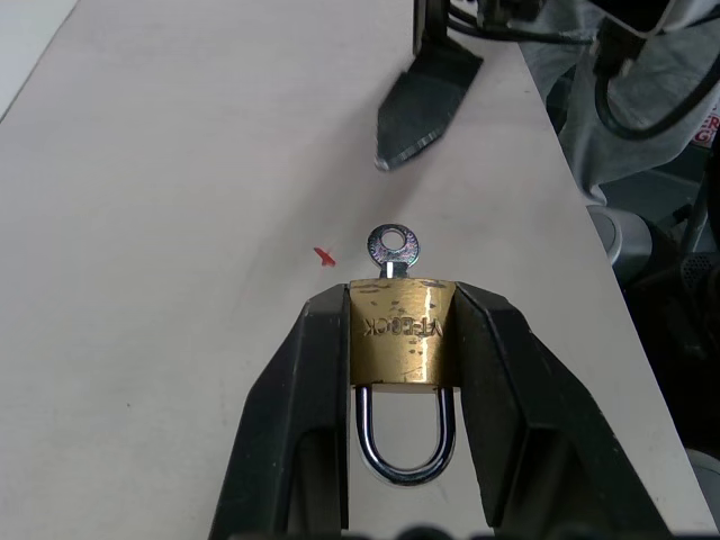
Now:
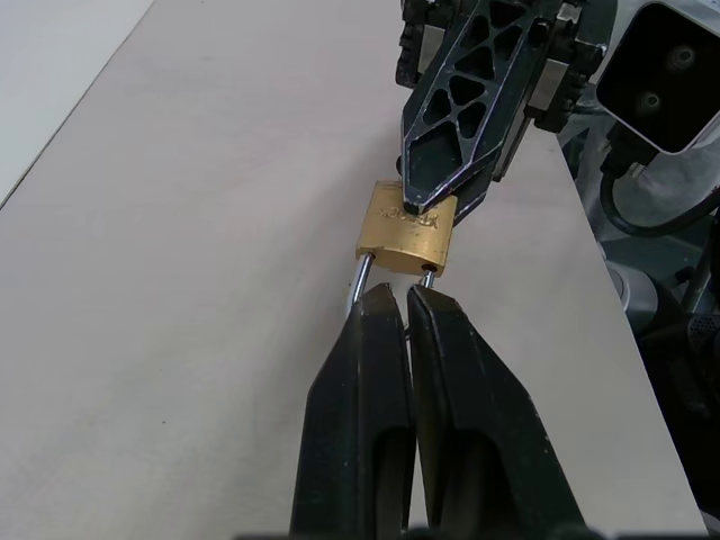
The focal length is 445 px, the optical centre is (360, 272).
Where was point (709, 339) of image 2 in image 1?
[703, 278]
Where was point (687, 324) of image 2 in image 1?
[681, 265]
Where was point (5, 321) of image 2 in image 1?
out of view
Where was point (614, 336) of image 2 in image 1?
[600, 286]
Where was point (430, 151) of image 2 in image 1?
moved
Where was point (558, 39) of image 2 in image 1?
out of view
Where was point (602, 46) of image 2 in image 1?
out of view
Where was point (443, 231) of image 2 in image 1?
moved
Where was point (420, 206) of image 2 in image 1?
moved
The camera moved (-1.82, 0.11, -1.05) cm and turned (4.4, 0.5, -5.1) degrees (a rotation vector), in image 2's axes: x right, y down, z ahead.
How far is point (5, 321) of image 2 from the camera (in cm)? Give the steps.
In image 1: out of view, so can't triangulate
Depth by eye ≈ 20.0 cm
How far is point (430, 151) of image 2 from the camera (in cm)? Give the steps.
In image 1: it moved, so can't triangulate
Depth by eye ≈ 11.0 cm
